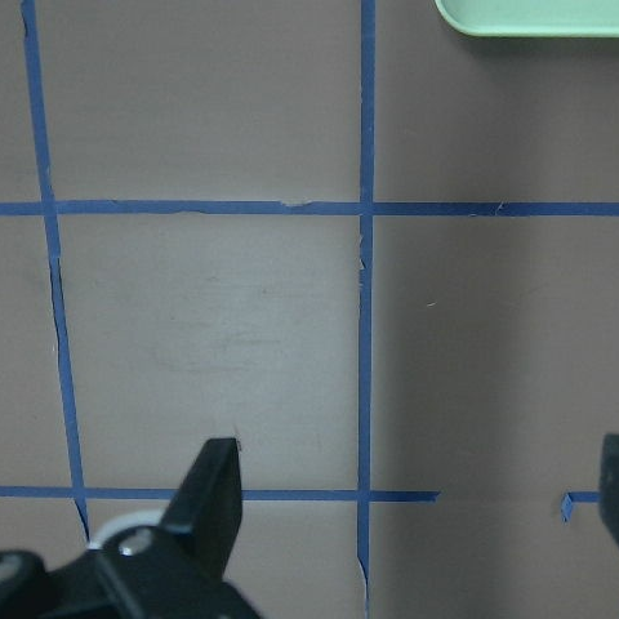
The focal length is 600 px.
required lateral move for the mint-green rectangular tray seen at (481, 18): right
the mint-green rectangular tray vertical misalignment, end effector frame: up 18 cm
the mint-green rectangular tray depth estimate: 41 cm
